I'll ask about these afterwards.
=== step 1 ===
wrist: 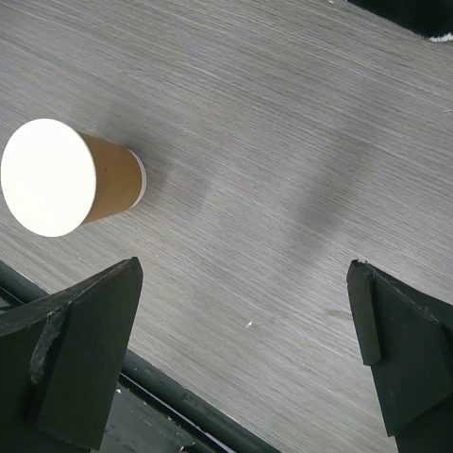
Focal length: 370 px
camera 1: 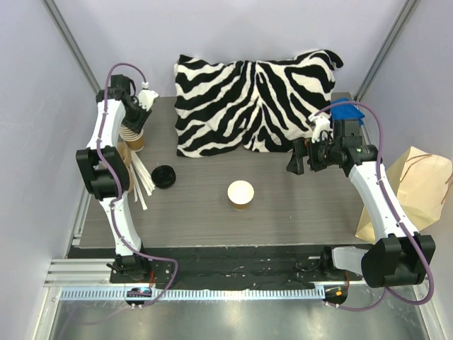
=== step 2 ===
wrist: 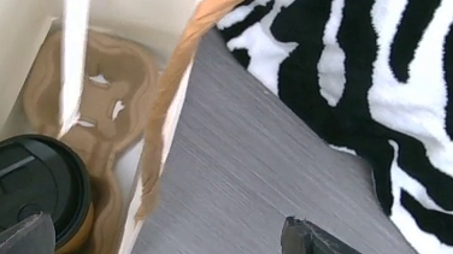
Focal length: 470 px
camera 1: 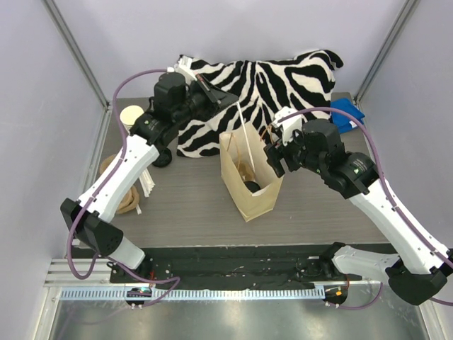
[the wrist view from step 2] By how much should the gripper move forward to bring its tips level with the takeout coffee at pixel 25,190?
112 millimeters
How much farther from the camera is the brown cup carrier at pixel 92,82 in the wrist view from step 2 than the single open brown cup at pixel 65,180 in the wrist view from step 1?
146 millimeters
